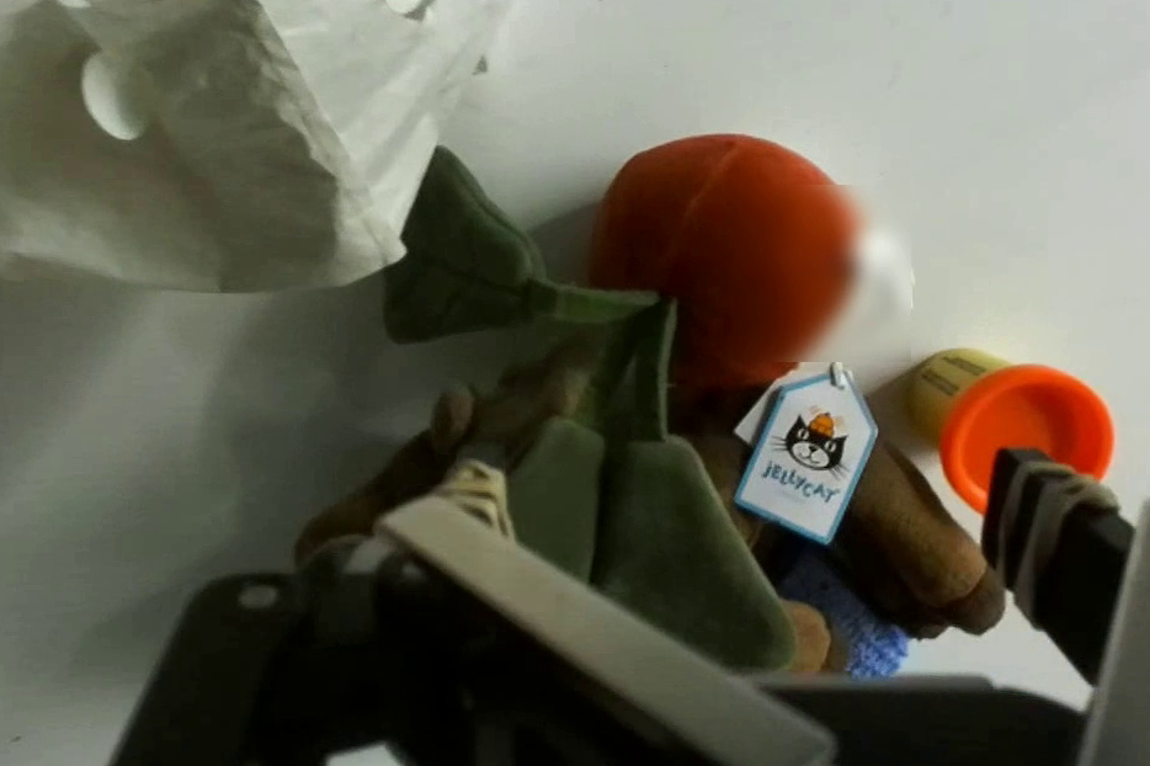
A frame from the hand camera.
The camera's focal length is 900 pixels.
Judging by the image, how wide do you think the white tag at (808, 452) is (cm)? 4.1 cm
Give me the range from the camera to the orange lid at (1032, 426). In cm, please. 28.6 cm
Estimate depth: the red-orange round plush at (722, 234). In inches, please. 10.0 in
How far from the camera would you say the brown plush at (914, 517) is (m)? 0.295 m
